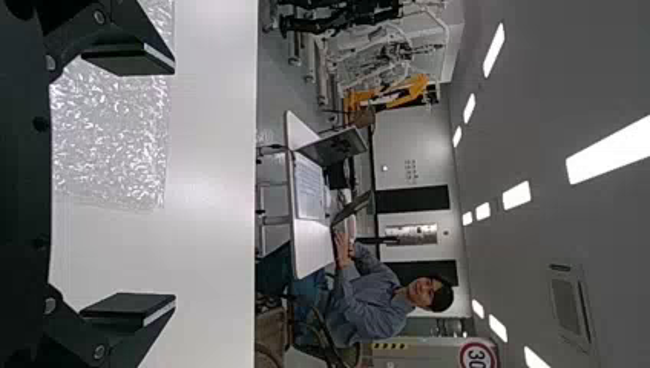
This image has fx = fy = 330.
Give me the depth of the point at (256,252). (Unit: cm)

Roughly 230.8 cm from the viewpoint.

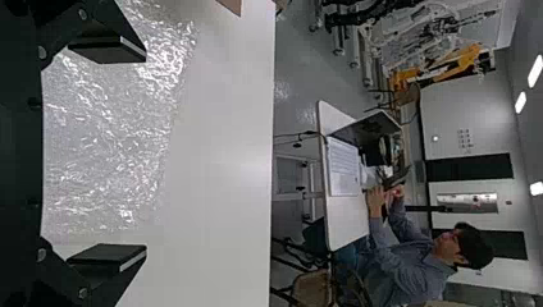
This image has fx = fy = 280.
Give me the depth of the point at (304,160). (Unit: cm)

Roughly 229.0 cm from the viewpoint.

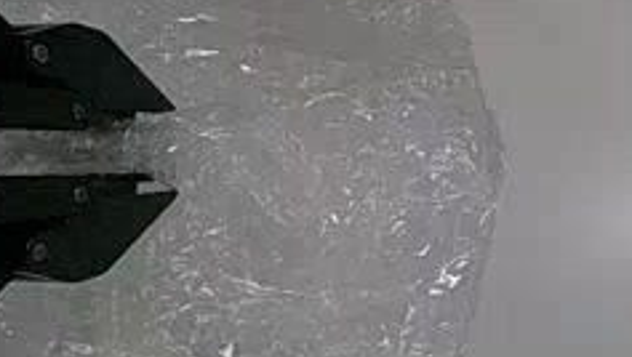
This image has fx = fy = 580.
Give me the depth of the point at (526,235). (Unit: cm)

Roughly 30.2 cm from the viewpoint.

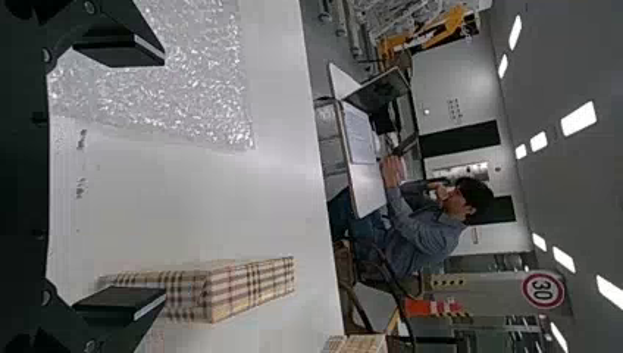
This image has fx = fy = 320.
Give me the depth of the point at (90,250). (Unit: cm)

Roughly 22.5 cm from the viewpoint.

